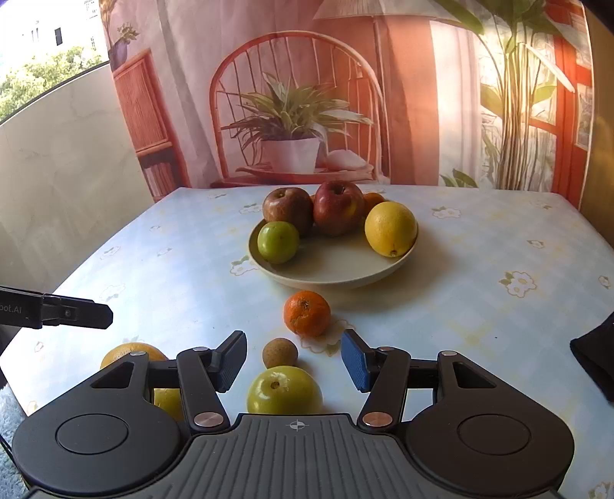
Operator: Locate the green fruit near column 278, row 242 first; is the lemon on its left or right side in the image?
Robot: right
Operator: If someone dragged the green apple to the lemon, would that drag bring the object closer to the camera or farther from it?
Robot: farther
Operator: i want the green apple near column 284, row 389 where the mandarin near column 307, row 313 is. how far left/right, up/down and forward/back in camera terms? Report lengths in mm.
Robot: right 16, then up 35, then forward 66
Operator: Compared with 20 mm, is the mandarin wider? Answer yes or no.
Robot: Yes.
